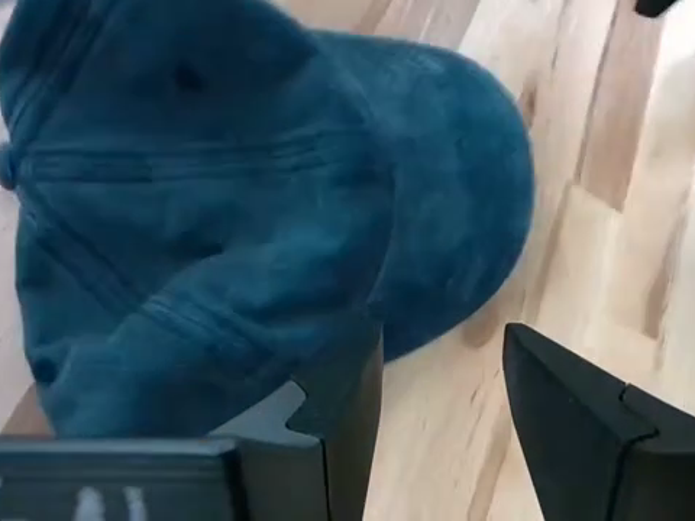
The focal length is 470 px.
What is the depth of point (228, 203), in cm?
15.4
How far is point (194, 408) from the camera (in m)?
0.139
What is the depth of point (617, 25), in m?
0.321
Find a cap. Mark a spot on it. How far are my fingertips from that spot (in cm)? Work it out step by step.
Where the fingertips would meet: at (453, 346), depth ≈ 11.0 cm
Cap: at (233, 203), depth ≈ 15.4 cm
Forward = object depth - fingertip depth = 15.4 - 11.0 = 4.4 cm
Right of the fingertips ≈ -6.8 cm
Down from the fingertips ≈ -3.9 cm
Total distance = sqrt(forward^2 + right^2 + down^2) = sqrt(4.4^2 + (-6.8)^2 + (-3.9)^2) = 9.0 cm
